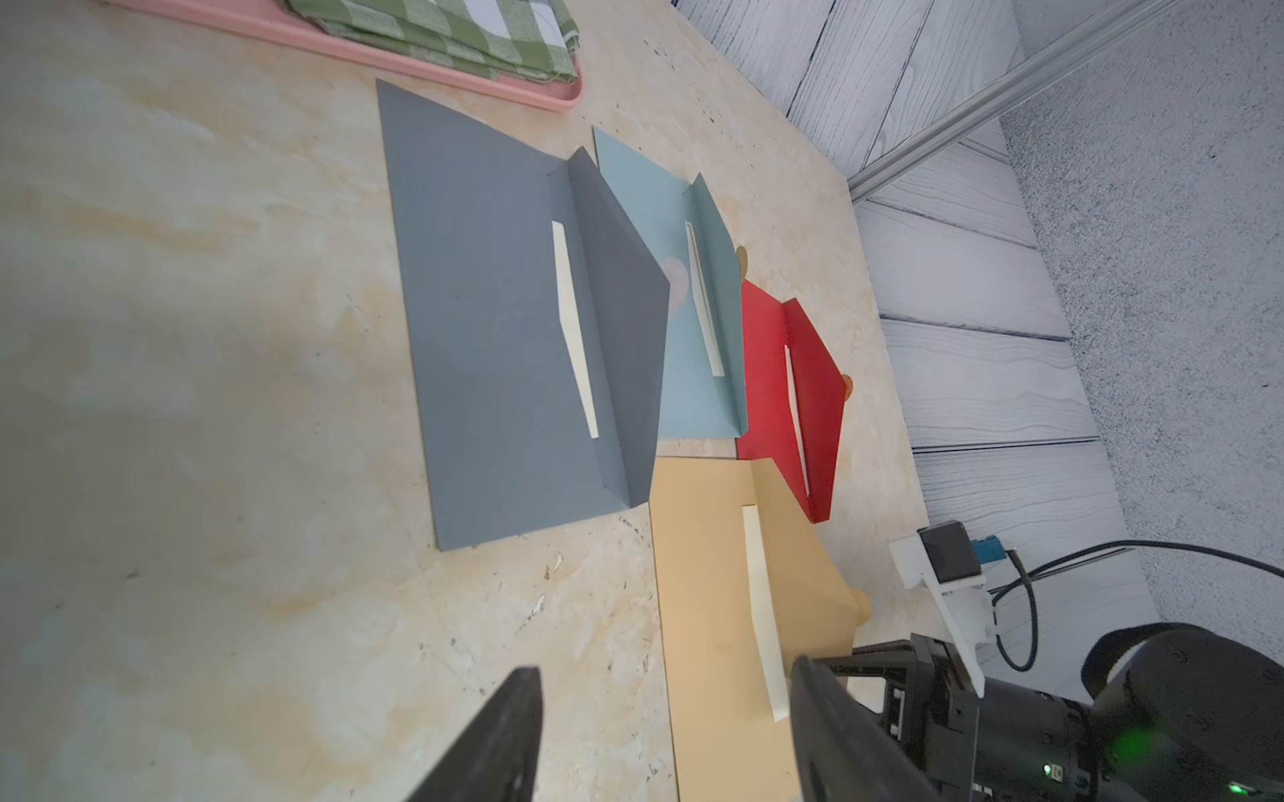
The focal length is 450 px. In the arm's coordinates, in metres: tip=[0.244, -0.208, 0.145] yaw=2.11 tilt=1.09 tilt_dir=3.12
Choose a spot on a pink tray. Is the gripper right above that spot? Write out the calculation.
Pink tray: at (301, 31)
Spot straight below the gripper: (425, 649)
Gap right in the picture ≈ -0.097 m
Gap up in the picture ≈ 0.227 m
Picture right, in the arm's axes = (cos(yaw), sin(yaw)) = (cos(2.11), sin(2.11)) = (-0.513, 0.858)
Picture up, in the arm's axes = (-sin(yaw), cos(yaw)) = (-0.858, -0.513)
Move = gap right × picture right + gap up × picture up = -0.097 × (-0.513, 0.858) + 0.227 × (-0.858, -0.513) = (-0.145, -0.200) m
New position = tip + move = (0.244, -0.208) + (-0.145, -0.200) = (0.099, -0.408) m
Distance to move = √((-0.145)² + (-0.200)²) = 0.247 m
Lined up (within 0.02 m)? 0.247 ≥ 0.02, so no
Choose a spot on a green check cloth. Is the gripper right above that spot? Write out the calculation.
Green check cloth: at (483, 37)
Spot straight below the gripper: (425, 649)
Gap right in the picture ≈ -0.030 m, after correcting for the viewing angle (in raw pixels, the point is right of the landing spot)
Gap up in the picture ≈ 0.298 m
Picture right, in the arm's axes = (cos(yaw), sin(yaw)) = (cos(2.11), sin(2.11)) = (-0.513, 0.858)
Picture up, in the arm's axes = (-sin(yaw), cos(yaw)) = (-0.858, -0.513)
Move = gap right × picture right + gap up × picture up = -0.030 × (-0.513, 0.858) + 0.298 × (-0.858, -0.513) = (-0.240, -0.179) m
New position = tip + move = (0.244, -0.208) + (-0.240, -0.179) = (0.004, -0.387) m
Distance to move = √((-0.240)² + (-0.179)²) = 0.299 m
Lined up (within 0.02 m)? 0.299 ≥ 0.02, so no
